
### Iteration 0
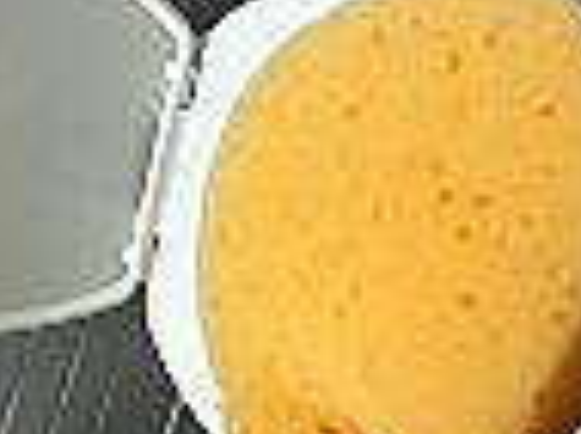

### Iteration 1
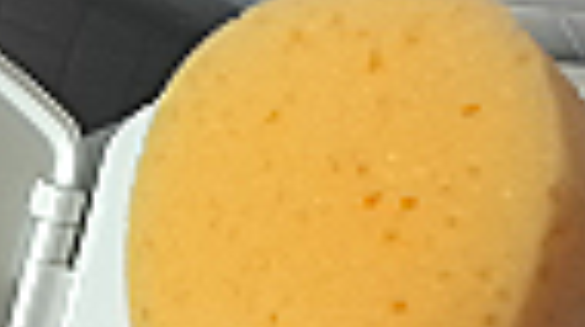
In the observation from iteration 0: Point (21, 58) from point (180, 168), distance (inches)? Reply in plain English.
Around 6 inches, point to point.
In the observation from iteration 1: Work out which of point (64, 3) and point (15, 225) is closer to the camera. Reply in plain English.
I'd say point (15, 225).
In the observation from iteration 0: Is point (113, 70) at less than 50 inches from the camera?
yes
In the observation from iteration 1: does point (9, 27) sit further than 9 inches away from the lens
yes
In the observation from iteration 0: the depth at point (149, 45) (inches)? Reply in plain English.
I'd say 20 inches.
